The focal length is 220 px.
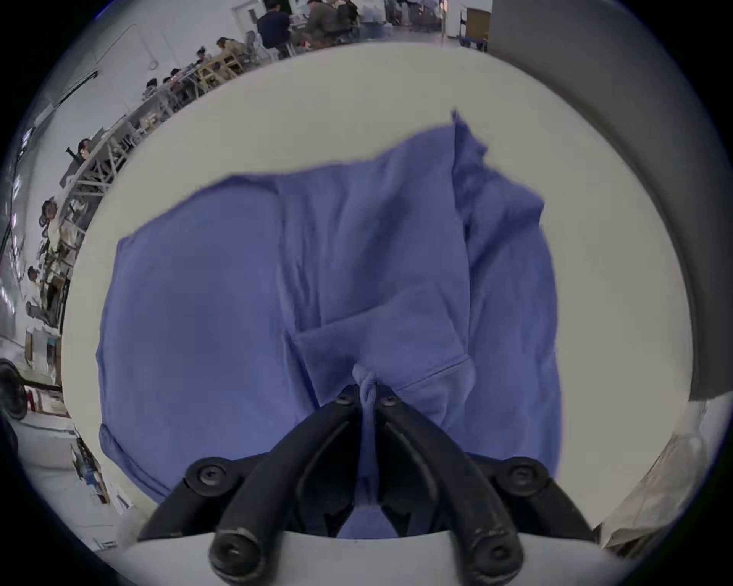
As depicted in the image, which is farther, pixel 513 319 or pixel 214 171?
pixel 214 171

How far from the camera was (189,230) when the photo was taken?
20.2cm

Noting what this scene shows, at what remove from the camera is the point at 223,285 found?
0.654 feet

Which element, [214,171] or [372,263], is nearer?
[372,263]

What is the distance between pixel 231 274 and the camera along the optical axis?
0.200 m

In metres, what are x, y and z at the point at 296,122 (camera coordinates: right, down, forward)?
(-0.097, -0.239, 0.232)

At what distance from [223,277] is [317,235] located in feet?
0.377

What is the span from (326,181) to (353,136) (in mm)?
74

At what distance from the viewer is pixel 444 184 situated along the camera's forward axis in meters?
0.176

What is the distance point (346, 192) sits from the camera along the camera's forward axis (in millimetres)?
187

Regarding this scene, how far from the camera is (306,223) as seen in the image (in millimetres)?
191

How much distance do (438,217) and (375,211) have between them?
0.182 feet

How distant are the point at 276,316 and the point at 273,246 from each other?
0.068m

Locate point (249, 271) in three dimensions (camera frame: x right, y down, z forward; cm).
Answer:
(-11.8, -2.2, 19.9)

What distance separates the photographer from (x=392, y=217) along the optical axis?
177 millimetres

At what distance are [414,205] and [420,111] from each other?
0.570ft

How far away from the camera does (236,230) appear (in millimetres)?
203

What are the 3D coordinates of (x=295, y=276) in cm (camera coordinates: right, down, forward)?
(-6.3, -1.5, 18.6)

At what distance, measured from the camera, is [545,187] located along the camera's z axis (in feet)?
0.564

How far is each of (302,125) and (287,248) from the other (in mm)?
188
